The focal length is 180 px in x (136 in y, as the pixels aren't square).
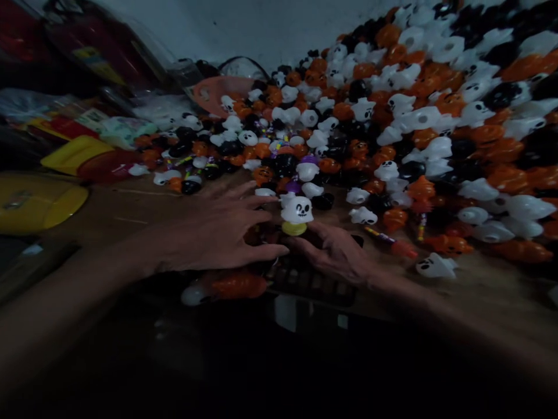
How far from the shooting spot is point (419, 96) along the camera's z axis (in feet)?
0.890

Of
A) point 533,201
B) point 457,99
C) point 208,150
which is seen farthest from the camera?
point 208,150

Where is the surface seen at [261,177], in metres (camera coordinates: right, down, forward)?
(-0.032, -0.080, 0.355)

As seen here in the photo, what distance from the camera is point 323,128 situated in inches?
13.31

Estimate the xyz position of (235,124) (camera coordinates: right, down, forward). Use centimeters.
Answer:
(-9.1, -24.5, 41.2)

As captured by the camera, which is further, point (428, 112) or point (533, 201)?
point (428, 112)

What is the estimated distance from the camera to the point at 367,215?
0.269 metres

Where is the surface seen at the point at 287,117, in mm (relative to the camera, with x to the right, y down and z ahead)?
(18, -253, 377)

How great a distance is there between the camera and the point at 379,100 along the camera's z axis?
0.967 feet

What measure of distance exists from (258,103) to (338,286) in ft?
1.913

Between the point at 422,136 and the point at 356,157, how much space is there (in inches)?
4.25

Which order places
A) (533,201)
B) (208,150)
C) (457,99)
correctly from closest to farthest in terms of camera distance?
(533,201)
(457,99)
(208,150)

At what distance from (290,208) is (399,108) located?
0.295 metres

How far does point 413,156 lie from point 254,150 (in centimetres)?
30.9

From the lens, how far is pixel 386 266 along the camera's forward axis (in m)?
0.251

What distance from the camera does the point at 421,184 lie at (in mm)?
242

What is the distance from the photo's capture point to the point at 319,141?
326 mm

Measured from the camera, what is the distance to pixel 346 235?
209 mm

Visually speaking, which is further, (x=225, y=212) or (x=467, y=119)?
(x=467, y=119)

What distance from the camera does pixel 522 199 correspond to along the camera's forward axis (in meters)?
0.185

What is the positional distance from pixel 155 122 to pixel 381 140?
78.3 cm

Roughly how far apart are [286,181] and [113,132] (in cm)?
63.7
